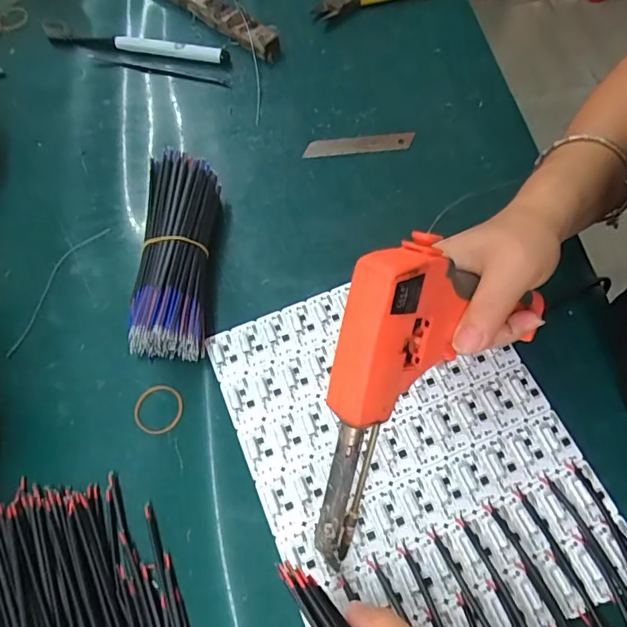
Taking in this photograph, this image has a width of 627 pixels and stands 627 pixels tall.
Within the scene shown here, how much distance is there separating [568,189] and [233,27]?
0.34 m

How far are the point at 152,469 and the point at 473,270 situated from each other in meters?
0.24

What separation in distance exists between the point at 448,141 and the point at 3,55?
419 millimetres

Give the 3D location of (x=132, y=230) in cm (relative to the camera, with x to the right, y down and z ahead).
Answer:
(-14.5, -6.6, 38.2)

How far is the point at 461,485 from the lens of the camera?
11.91 inches

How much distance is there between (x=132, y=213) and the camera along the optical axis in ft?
1.27

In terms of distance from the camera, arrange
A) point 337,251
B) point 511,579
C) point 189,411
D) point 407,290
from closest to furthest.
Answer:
1. point 407,290
2. point 511,579
3. point 189,411
4. point 337,251

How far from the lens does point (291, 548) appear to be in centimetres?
29.0

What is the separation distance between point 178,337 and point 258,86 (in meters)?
0.26

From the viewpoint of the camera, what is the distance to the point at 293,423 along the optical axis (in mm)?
320

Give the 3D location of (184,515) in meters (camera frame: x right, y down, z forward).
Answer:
(-0.081, 0.126, 0.299)

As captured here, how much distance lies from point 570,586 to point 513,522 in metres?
0.04

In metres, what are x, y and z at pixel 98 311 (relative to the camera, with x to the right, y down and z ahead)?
(-0.161, -0.002, 0.358)

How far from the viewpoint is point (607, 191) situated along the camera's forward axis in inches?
12.16

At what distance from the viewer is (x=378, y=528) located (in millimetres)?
293

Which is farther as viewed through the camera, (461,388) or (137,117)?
(137,117)

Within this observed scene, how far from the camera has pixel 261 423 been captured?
1.050 feet

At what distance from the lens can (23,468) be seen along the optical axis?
0.31 meters

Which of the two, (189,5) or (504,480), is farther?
(189,5)

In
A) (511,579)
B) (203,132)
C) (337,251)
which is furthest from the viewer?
(203,132)

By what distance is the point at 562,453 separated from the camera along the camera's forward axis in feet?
1.01

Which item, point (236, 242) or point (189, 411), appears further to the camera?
point (236, 242)

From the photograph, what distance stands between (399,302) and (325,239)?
172 mm
